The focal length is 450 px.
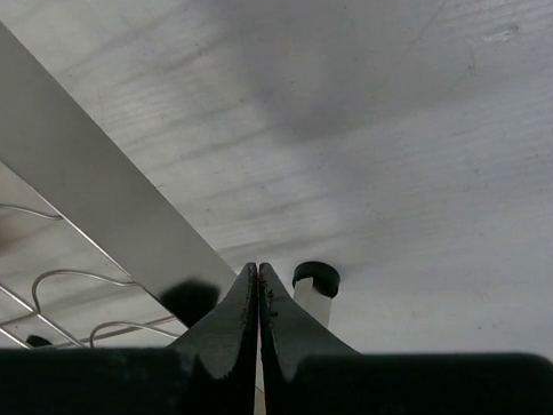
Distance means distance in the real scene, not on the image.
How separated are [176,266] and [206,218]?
81 mm

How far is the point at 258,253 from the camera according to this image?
226 mm

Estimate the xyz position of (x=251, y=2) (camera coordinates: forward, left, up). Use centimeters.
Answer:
(14.2, 0.8, 6.5)

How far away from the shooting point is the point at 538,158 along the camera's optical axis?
16.1cm

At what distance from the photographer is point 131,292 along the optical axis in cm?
27.4

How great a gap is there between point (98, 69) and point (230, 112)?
0.174 feet

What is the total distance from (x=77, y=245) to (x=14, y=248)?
0.161ft

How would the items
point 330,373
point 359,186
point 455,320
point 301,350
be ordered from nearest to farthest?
1. point 330,373
2. point 301,350
3. point 359,186
4. point 455,320

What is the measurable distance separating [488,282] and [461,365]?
19.6cm

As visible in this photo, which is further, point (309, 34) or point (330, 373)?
point (309, 34)

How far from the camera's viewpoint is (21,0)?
0.156 meters

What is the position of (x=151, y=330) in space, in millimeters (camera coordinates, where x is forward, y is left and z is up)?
(303, 85, -84)

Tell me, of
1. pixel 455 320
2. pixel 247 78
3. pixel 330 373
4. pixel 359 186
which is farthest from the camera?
pixel 455 320

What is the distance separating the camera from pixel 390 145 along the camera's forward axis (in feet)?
0.554

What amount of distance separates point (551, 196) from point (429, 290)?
0.074 metres

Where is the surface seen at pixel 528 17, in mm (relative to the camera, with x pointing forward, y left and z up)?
(131, -73, 55)

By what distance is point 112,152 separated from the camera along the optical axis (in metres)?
0.125

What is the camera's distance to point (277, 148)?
0.180m

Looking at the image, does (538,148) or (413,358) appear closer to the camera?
(413,358)

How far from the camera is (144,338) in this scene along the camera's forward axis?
0.314m

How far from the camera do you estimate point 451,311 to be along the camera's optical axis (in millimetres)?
229

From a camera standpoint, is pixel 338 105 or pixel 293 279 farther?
pixel 293 279

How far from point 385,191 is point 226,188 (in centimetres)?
6.8
